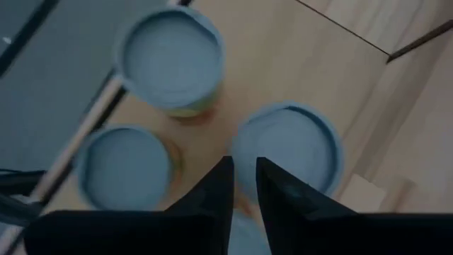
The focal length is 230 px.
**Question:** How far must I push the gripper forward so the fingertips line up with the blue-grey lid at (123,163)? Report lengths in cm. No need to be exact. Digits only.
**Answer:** 5

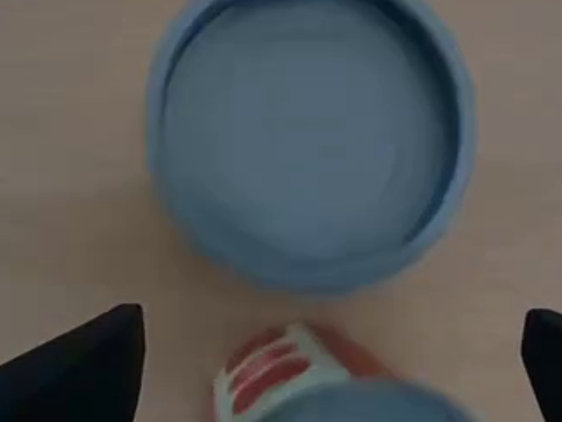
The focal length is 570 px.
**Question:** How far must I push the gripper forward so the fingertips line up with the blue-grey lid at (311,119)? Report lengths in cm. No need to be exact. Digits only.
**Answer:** 2

